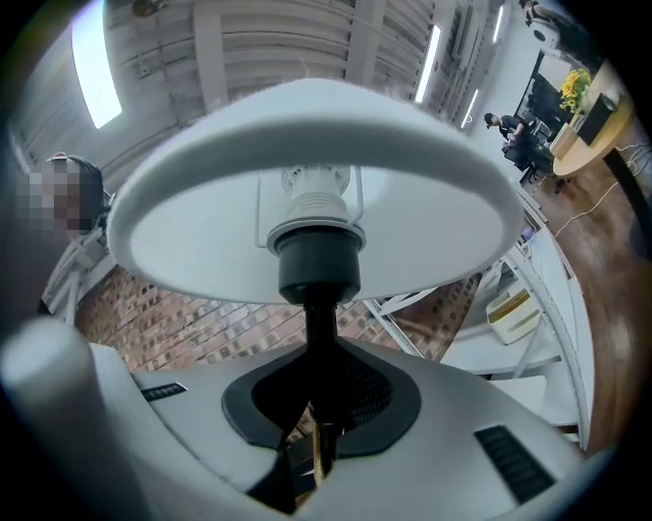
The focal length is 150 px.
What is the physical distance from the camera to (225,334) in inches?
28.18

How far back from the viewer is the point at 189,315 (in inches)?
28.78

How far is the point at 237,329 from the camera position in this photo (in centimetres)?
74.1

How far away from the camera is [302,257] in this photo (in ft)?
0.284

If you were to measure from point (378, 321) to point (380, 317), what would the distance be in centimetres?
6.5

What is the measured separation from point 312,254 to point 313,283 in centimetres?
1.6

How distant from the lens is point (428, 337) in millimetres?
799

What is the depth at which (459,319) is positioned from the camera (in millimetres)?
866

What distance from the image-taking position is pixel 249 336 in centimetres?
73.0

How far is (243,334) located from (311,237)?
87.4 cm

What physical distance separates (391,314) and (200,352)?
1083 mm

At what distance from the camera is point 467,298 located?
37.69 inches

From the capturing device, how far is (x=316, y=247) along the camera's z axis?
8.7 centimetres

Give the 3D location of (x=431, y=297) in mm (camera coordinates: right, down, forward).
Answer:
(740, 249, 946)

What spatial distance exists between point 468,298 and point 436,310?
15.37 inches

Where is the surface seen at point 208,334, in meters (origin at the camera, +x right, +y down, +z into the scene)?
(-0.663, 0.407, 0.699)

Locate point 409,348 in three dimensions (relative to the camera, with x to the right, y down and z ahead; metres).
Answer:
(0.443, 0.461, 0.702)
